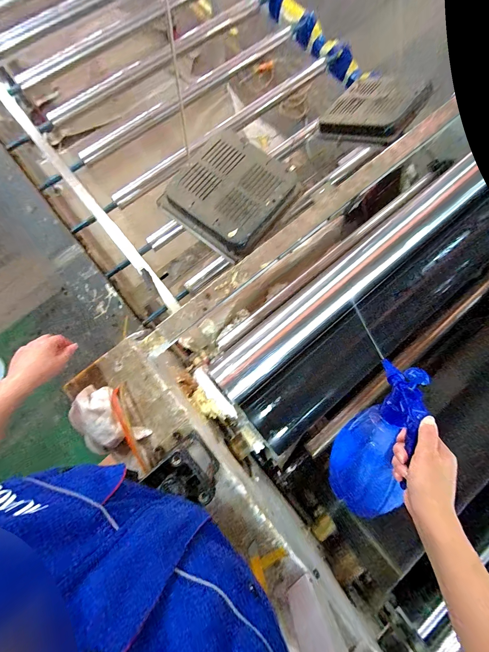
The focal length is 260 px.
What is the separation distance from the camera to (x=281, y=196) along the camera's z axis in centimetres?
67.0

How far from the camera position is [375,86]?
0.854 metres

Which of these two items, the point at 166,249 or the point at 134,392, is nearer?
the point at 134,392

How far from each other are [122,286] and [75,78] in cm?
186.4

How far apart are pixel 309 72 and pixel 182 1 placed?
0.706m

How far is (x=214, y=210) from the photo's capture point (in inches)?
26.01

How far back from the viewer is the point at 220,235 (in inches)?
25.89

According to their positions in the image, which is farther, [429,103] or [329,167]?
[329,167]

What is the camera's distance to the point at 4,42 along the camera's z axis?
118.7 cm

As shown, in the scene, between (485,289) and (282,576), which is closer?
(282,576)

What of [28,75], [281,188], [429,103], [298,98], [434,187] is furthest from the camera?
[298,98]

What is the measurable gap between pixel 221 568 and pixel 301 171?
1.384 meters

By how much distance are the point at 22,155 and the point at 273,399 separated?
8.027 ft

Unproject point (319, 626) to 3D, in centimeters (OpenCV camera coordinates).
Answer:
(12.3, 49.1, 42.4)

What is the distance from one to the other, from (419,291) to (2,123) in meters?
2.849

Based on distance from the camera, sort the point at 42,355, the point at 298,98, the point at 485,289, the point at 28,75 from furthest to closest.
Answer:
the point at 298,98
the point at 28,75
the point at 485,289
the point at 42,355

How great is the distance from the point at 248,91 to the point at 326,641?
2.935 metres

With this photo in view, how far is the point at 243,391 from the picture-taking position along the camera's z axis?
0.779 metres

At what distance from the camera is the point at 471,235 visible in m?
0.883

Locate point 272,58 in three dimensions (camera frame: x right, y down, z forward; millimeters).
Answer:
(206, -1970, 1910)

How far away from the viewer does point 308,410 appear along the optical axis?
77.7 centimetres

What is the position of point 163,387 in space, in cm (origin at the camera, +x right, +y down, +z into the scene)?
(-18.4, 14.0, 59.1)

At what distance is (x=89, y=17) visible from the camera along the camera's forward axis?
130.6cm
